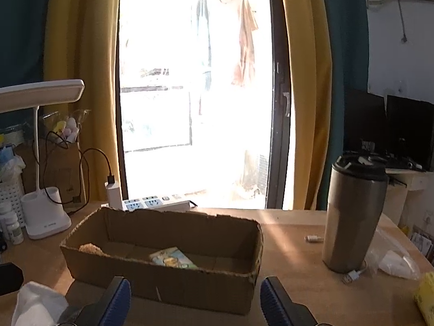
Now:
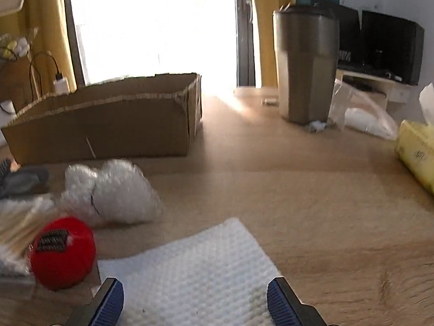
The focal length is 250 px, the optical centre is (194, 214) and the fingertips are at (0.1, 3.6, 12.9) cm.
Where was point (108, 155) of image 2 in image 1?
[175, 303]
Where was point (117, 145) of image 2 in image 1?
[185, 298]
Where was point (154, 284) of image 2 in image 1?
out of view
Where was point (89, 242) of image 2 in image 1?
out of view
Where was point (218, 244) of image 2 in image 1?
out of view
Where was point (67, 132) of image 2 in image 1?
[137, 277]
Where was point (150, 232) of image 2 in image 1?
out of view
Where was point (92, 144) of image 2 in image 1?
[160, 292]
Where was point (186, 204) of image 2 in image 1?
out of view
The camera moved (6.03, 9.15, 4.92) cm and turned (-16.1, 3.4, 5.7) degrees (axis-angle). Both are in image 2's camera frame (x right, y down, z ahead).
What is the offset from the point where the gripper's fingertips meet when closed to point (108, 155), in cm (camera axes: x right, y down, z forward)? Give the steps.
Match in image 1: (175, 303)
Lens distortion: too large to triangulate
Depth by eye ≈ 26.3 cm
Right of the camera ≈ -9.6 cm
Down from the camera ≈ -6.5 cm
Offset = (right, down, depth) - fingertips = (-9.6, -6.5, 26.3) - (0.1, 3.6, 12.9) = (-9.7, -10.1, 13.4) cm
Would closing now pinch that exact spot? no
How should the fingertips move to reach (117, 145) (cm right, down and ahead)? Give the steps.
Match in image 1: (185, 298)
Lens distortion: too large to triangulate
Depth by eye ≈ 25.1 cm
Right of the camera ≈ -8.2 cm
Down from the camera ≈ -7.3 cm
Offset = (right, down, depth) - fingertips = (-8.2, -7.3, 25.1) - (0.1, 3.6, 12.9) = (-8.3, -10.9, 12.2) cm
Would closing now pinch that exact spot? no
